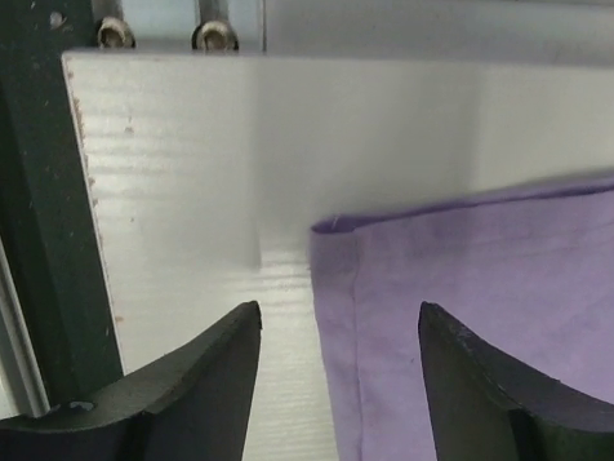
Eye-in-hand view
In the real scene, the surface at (x=133, y=231) and the surface at (x=588, y=62) are separated by 15 cm, point to point.
Behind the surface at (x=486, y=452), at a greater camera distance, sits the surface at (x=240, y=221), by 8 cm.
The camera sees the surface at (x=56, y=362) at a depth of 18 cm.
The distance from the camera to the surface at (x=133, y=231) is 15 cm.
Measured in 3D, the distance from the surface at (x=240, y=221) to the surface at (x=56, y=362) is 9 cm.
